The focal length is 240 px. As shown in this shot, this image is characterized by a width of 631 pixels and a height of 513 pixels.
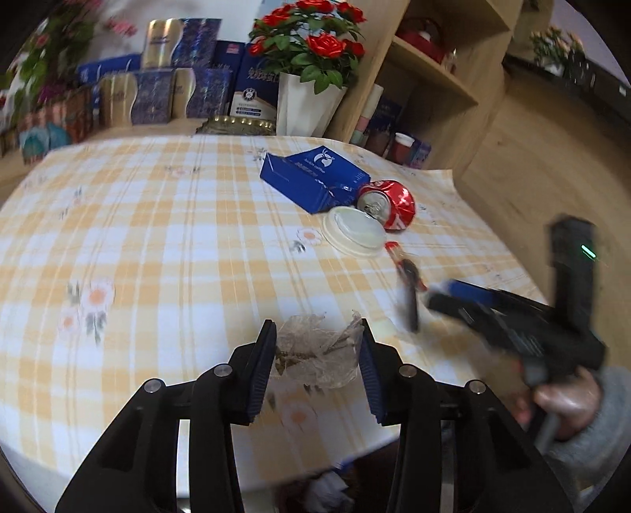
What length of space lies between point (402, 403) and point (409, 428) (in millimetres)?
14

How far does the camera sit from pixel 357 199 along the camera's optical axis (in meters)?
0.347

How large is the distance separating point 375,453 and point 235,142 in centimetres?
52.4

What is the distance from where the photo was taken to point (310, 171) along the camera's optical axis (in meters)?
0.386

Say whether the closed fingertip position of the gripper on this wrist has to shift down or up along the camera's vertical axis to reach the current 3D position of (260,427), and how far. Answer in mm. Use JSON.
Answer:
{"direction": "down", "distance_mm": 76}

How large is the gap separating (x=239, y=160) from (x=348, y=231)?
239mm

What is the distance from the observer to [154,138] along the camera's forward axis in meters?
0.361

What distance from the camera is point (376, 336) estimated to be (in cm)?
21.6

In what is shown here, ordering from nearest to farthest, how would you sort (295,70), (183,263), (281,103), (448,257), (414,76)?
1. (183,263)
2. (448,257)
3. (295,70)
4. (281,103)
5. (414,76)

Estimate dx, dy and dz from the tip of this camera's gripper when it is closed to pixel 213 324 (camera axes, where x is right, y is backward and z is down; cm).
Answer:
(-7.8, -4.5, 1.4)

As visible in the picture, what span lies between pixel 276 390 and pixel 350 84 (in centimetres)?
66.6

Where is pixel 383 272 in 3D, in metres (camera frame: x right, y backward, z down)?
(0.084, -0.285, 0.012)

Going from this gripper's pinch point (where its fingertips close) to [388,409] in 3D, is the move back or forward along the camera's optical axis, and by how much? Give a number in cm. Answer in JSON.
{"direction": "back", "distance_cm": 7.0}

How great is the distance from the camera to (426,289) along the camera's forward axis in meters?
0.289

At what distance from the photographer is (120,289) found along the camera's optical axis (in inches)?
6.32

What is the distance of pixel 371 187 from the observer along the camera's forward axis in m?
0.330

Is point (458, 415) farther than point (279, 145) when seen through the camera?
No

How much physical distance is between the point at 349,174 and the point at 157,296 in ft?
1.121

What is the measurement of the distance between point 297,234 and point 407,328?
162 mm

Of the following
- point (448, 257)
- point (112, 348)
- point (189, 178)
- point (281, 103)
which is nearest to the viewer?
point (112, 348)

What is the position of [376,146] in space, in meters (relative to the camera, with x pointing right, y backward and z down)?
(0.195, -0.684, -0.365)

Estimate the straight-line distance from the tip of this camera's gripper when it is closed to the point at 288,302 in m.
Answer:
0.086

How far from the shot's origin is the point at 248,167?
368mm

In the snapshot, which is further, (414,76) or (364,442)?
(414,76)

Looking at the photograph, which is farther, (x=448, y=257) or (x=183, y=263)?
(x=448, y=257)

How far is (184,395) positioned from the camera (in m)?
0.065

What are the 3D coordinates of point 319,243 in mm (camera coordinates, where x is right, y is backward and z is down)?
(7, -284, -23)
